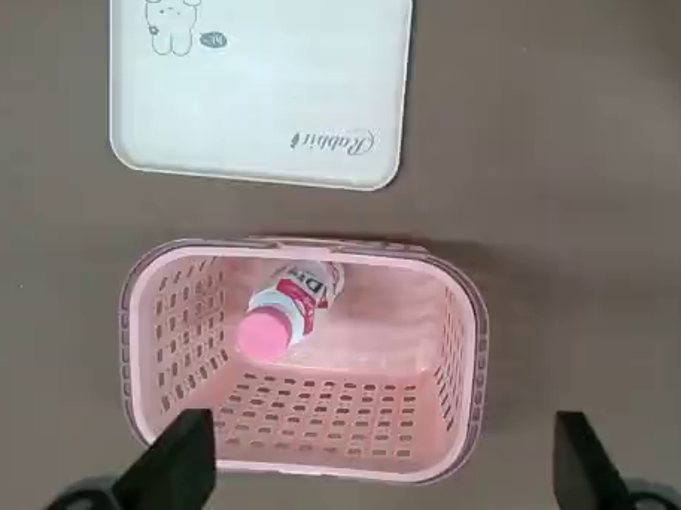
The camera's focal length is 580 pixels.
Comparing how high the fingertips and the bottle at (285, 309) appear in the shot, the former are lower.
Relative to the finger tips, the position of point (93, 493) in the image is lower.
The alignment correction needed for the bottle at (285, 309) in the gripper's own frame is 10.1 centimeters left and 4.7 centimeters down.
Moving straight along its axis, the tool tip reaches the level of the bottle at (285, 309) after 29.1 centimeters.
